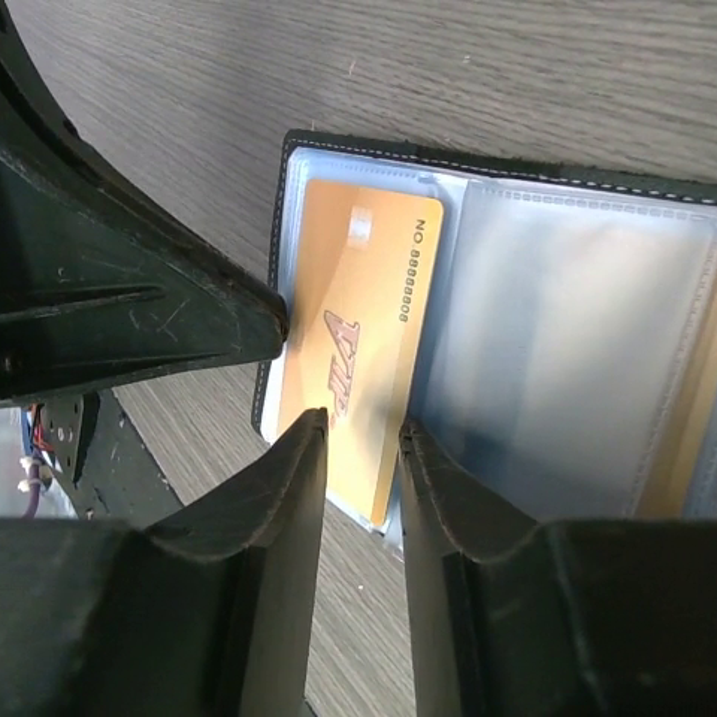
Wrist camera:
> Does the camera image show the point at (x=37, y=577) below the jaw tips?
yes
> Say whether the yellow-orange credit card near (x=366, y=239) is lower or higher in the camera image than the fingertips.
higher
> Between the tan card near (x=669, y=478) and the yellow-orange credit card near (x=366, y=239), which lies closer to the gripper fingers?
yellow-orange credit card
